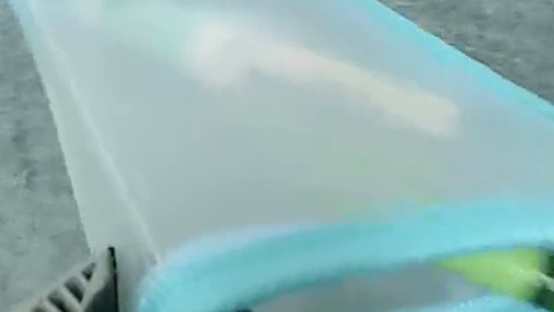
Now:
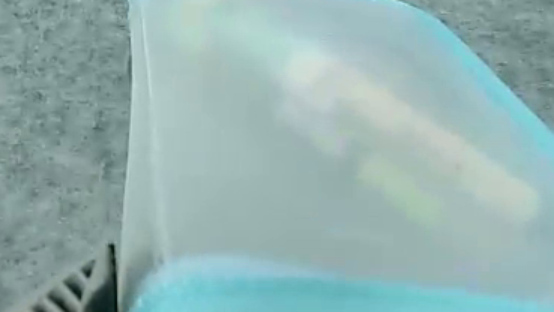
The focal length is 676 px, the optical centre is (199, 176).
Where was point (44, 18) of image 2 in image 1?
out of view
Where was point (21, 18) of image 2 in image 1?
out of view
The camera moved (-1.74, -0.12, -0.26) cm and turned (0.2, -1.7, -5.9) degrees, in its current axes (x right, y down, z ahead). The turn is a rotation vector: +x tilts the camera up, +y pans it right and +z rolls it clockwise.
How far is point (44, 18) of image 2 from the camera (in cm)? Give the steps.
Same point in image 1: out of view, so can't triangulate
Depth by eye ≈ 26.2 cm
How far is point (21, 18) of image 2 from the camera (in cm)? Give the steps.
Same point in image 1: out of view, so can't triangulate
Depth by eye ≈ 26.1 cm
